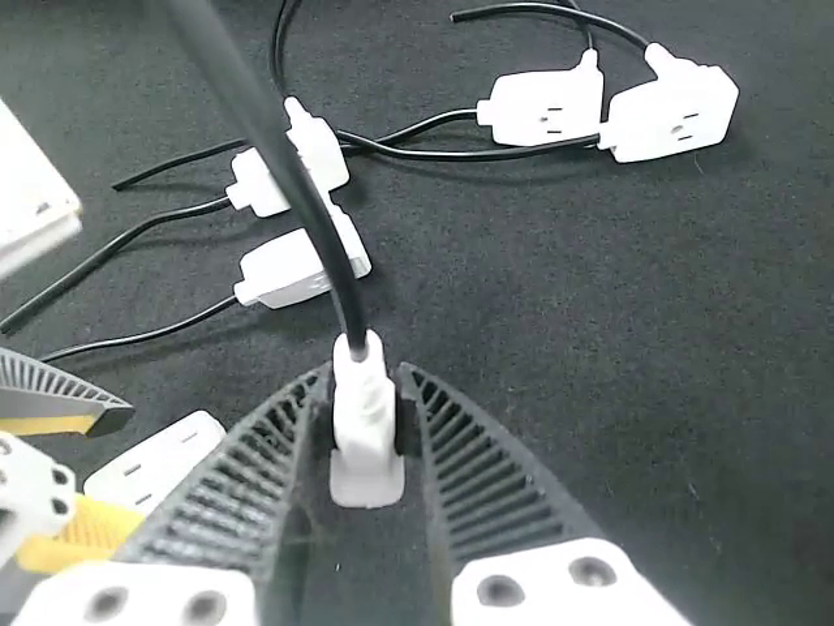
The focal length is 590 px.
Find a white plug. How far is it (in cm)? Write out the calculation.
Position in the image: (361, 437)
Edge pixels: (332, 419), (395, 419)
Size in the image = 395 - 332 = 63 px
Real size ≈ 1.3 cm
Distance from the camera = focal length × real size / size in the image = 590 × 1.3 / 63 = 12.2 cm
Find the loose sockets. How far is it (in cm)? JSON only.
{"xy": [547, 106], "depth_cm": 26.7}
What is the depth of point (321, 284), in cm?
25.0
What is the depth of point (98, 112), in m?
0.354
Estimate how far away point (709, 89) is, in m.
0.249
